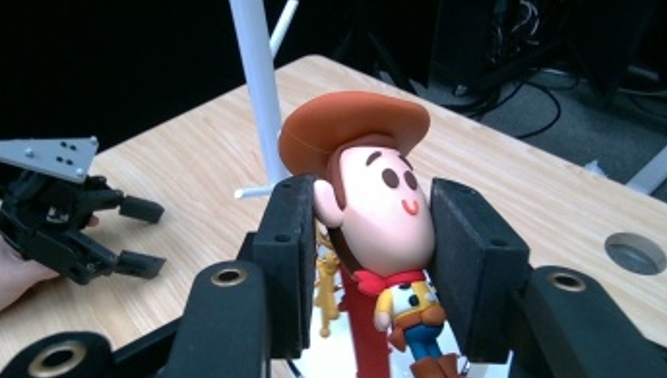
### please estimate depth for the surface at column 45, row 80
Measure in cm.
81.9cm.

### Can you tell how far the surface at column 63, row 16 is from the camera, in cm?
79.8cm.

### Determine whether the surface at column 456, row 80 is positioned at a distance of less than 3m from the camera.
Yes.

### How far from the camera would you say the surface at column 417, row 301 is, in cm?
9.1cm.

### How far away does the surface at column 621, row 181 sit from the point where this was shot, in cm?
131.0cm.

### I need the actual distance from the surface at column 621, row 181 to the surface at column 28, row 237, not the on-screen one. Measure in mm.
1511mm.

